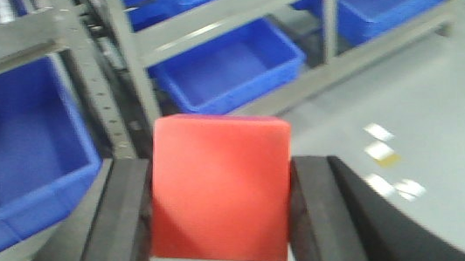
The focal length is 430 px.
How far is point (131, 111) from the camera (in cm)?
127.8
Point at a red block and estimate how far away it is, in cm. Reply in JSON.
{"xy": [222, 167], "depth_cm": 10.9}
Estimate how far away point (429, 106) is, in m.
1.45
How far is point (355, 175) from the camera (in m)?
0.11
